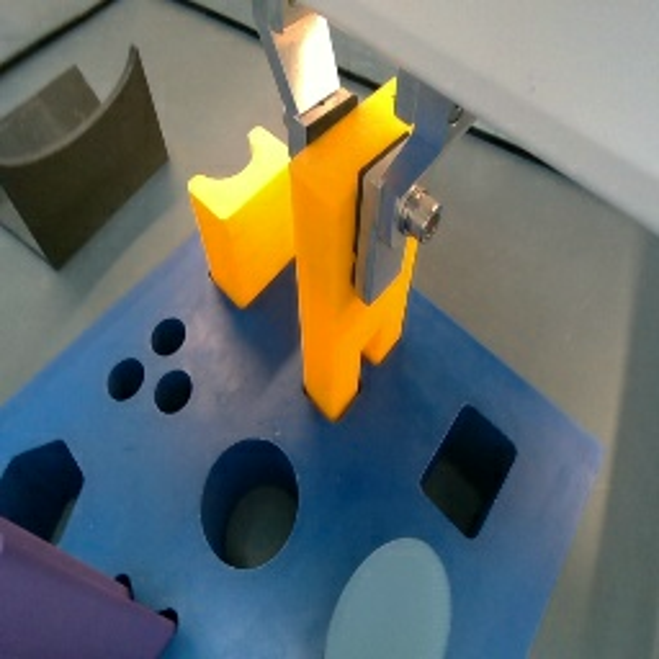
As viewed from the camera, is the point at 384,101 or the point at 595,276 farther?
the point at 595,276

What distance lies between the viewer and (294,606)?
0.158 meters

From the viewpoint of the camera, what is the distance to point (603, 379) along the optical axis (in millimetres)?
256

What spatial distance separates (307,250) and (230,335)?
9.1 cm

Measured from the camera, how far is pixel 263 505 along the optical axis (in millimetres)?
216

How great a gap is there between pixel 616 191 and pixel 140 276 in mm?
302

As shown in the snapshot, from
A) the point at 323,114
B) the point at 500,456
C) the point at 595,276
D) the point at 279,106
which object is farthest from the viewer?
the point at 279,106

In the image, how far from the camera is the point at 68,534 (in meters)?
0.171

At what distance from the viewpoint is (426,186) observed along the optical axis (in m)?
0.339

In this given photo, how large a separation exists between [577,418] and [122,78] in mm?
365

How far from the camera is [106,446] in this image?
18.8cm

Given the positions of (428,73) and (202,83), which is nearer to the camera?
(428,73)

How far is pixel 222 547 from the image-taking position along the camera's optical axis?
0.663 ft

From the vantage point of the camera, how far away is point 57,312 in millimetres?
288

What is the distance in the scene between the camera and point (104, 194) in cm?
31.9

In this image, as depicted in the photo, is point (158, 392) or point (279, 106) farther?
point (279, 106)

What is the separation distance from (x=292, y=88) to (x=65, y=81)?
34.5cm

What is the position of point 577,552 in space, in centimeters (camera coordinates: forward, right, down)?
(21.1, 13.5, 8.7)

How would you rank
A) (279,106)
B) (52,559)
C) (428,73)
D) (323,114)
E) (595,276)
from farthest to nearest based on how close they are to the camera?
(279,106) > (595,276) > (323,114) > (52,559) > (428,73)

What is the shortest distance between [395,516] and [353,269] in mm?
84

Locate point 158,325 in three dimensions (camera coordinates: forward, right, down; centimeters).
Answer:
(21.9, -8.9, -0.3)

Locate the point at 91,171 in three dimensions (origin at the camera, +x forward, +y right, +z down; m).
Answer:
(0.304, -0.175, -0.092)

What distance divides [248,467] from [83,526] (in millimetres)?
74
